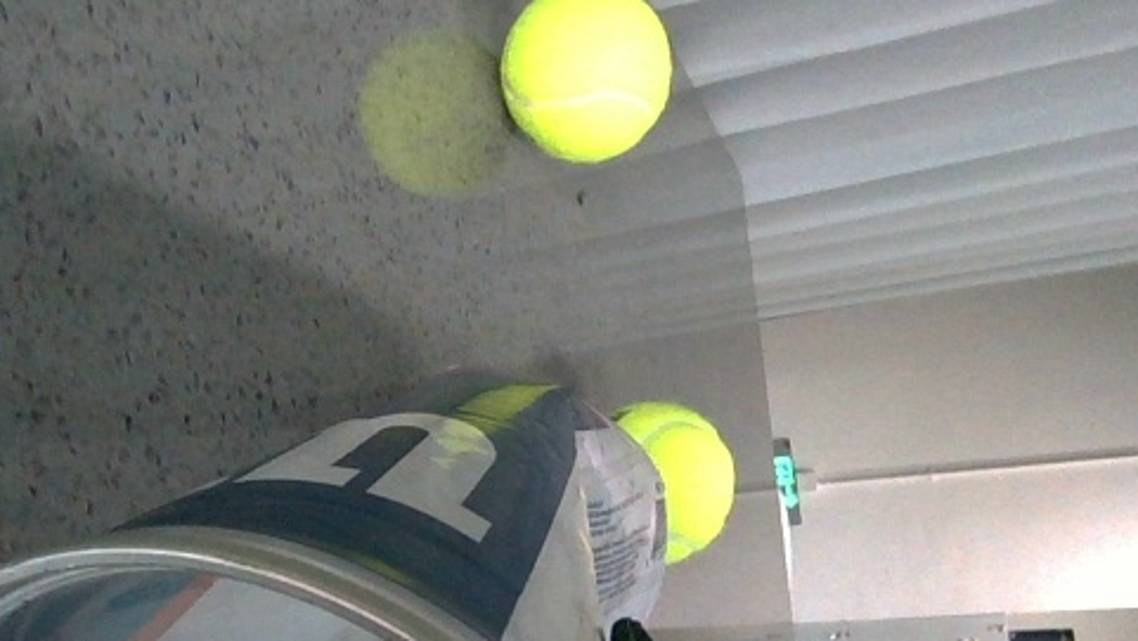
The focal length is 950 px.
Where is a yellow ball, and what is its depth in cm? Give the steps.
Pixel: (587, 48)
Edge pixels: (526, 131), (650, 7)
Size in the image = √((650 - 526)² + (131 - 7)²) = 175 px
Physical size ≈ 6.4 cm
Depth = focal length × physical size / size in the image = 950 × 6.4 / 175 = 34.7 cm
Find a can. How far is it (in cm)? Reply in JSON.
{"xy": [415, 573], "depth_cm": 7.6}
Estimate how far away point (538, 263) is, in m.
0.40
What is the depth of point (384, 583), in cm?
7.2
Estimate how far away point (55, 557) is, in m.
0.07
